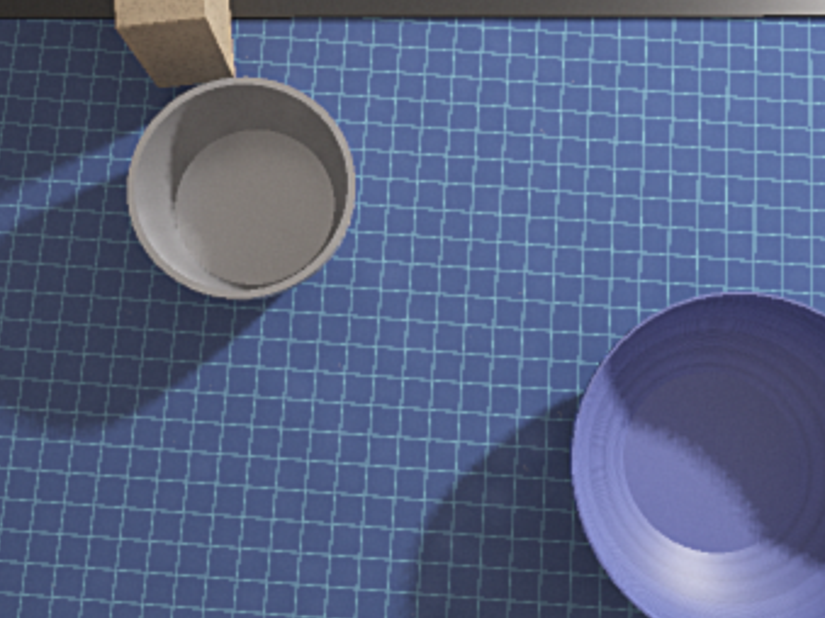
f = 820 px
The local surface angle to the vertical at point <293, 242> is 90 degrees.
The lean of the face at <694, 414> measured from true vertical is 90 degrees.
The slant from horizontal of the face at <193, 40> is 90 degrees.
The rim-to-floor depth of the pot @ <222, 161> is 1.6 in.
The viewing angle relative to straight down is 7 degrees.
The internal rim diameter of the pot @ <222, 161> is 4.0 in.
